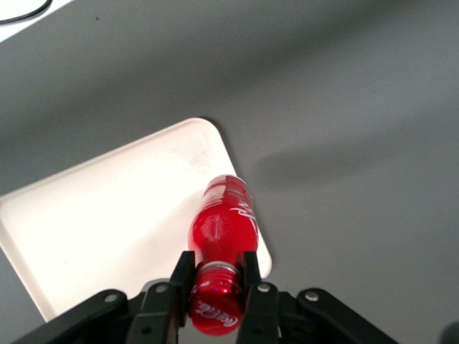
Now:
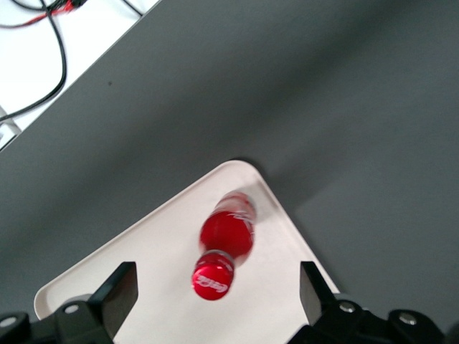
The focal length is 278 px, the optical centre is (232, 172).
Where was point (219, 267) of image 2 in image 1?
moved
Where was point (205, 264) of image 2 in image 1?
moved
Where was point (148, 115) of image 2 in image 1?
[130, 59]
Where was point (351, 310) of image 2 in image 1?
on the gripper
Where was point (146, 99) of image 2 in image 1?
[130, 44]
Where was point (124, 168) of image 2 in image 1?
[97, 104]
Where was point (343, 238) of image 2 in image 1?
[278, 205]
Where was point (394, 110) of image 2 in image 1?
[344, 106]
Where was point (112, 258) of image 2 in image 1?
[71, 184]
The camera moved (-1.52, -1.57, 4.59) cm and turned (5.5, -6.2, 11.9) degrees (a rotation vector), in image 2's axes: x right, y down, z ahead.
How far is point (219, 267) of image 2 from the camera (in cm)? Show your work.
Same point in image 1: it moved, so can't triangulate
Depth ≈ 18.8 cm
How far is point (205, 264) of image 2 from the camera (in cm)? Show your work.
Same point in image 1: it moved, so can't triangulate
Depth ≈ 18.9 cm
